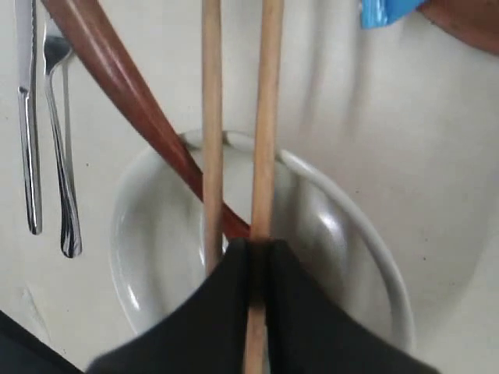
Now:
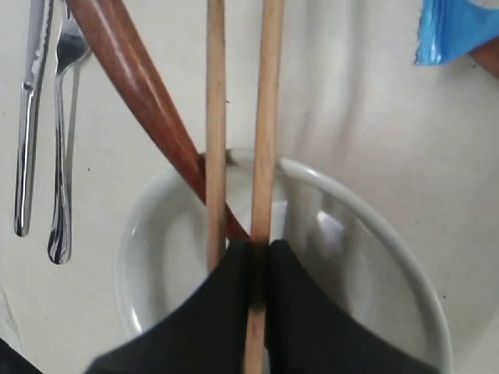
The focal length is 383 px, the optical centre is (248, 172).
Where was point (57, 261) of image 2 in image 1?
[71, 255]
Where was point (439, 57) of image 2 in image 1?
[385, 17]
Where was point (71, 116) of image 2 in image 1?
[65, 115]
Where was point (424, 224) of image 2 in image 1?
[403, 189]
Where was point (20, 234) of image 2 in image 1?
[35, 233]
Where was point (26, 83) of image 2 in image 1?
[21, 87]
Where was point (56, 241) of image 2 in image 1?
[68, 237]
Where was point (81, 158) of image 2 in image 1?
[79, 154]
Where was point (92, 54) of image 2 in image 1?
[75, 53]
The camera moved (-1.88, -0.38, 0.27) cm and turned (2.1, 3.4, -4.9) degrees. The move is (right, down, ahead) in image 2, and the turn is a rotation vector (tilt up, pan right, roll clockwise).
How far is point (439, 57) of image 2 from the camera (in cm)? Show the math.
In image 1: (385, 17)
Lens distortion: small
Without the rotation = (385, 17) rotated by (-2.1, -3.4, 4.9) degrees = (370, 47)
Disparity in x = 370 - 439 = -69 px
Pixels from centre = 370 - 248 = 122 px
Depth = (focal length * move right - pixels from centre * move ahead) / disparity = (383 * (-1.88) - 122 * 0.27) / (-69) = (-720.04 - 32.94) / (-69) = -752.98 / (-69) = 10.9 cm
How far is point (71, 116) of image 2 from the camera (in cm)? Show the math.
In image 1: (65, 115)
Lens distortion: small
Without the rotation = (65, 115) rotated by (-2.1, -3.4, 4.9) degrees = (43, 111)
Disparity in x = 43 - 71 = -28 px
Pixels from centre = 43 - 248 = -205 px
Depth = (focal length * move right - pixels from centre * move ahead) / disparity = (383 * (-1.88) - (-205) * 0.27) / (-28) = (-720.04 - (-55.35)) / (-28) = -664.69 / (-28) = 23.7 cm
